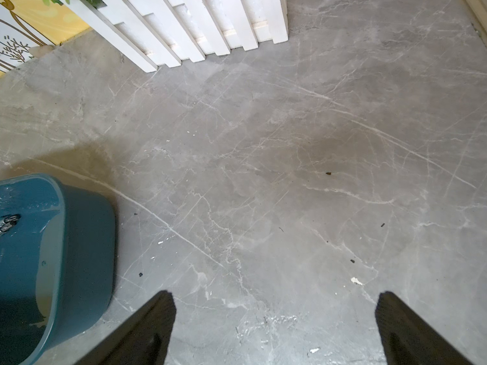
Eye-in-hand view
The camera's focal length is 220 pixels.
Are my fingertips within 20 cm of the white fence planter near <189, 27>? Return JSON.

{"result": false}

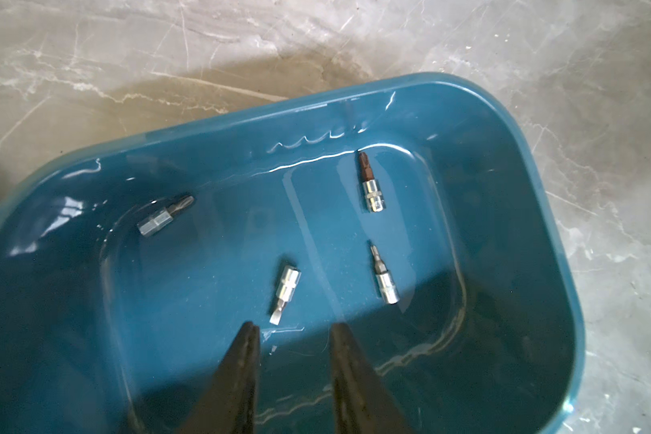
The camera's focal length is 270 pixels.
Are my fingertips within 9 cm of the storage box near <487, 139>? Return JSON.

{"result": false}

